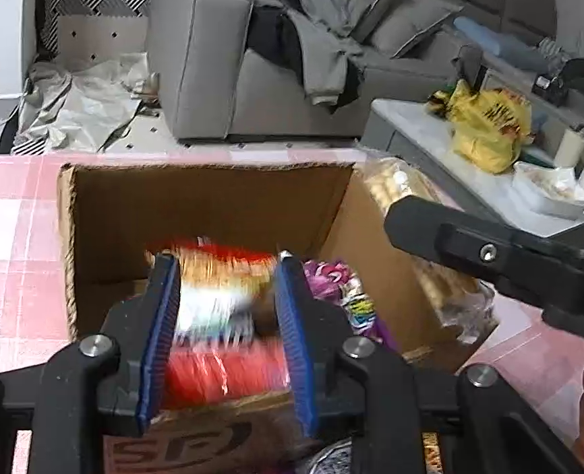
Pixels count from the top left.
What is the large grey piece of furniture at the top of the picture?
A sofa.
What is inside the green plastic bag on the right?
The bag is yellow, not green; its contents aren't clear.
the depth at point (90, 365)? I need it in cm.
7.0
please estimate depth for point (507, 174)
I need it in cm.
111.5
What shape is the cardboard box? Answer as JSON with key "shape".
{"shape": "rectangular"}
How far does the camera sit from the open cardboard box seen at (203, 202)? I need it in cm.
32.8
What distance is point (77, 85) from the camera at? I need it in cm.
172.4
